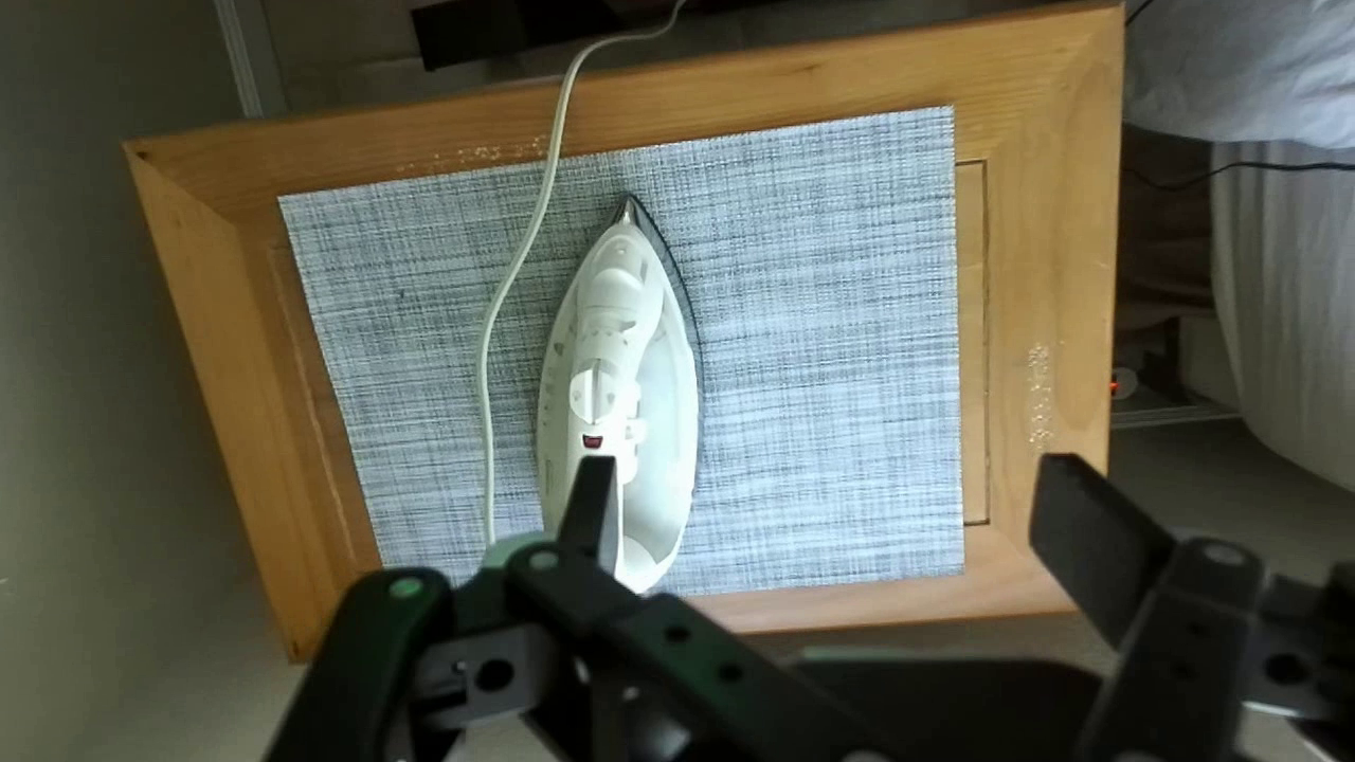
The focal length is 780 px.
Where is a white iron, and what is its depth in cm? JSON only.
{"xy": [610, 350], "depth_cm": 43.1}
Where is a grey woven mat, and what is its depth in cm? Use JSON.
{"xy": [826, 316], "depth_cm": 52.9}
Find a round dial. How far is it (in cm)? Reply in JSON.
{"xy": [592, 391], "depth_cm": 42.1}
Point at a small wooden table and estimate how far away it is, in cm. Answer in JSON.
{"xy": [1058, 266], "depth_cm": 50.9}
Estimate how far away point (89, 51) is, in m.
0.78
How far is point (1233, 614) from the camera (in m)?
0.10
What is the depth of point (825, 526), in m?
0.57
